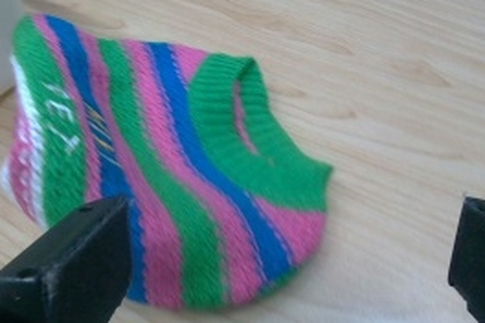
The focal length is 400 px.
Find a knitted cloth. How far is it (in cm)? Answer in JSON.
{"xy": [147, 125], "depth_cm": 19.6}
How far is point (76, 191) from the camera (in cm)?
13.6
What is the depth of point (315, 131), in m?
0.230
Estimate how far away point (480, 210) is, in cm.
8.5
